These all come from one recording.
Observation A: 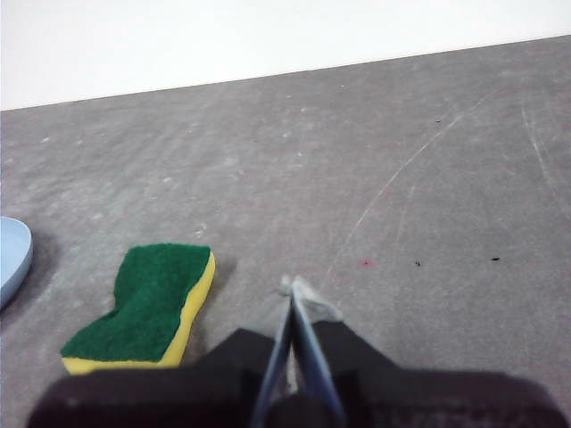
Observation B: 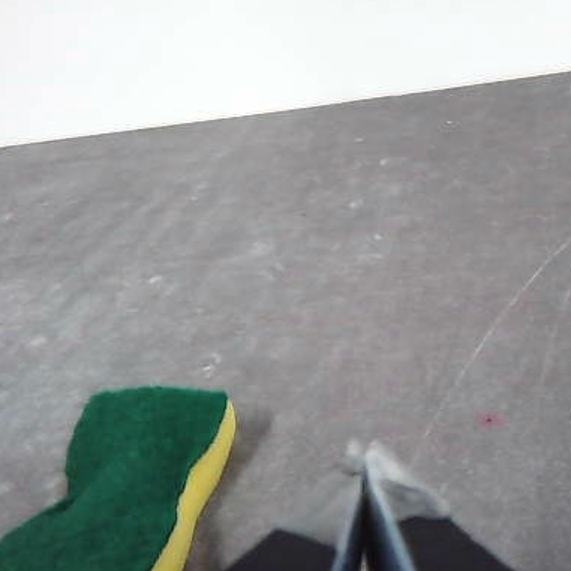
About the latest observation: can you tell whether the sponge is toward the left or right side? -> Left
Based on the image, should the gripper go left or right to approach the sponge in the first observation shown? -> Left
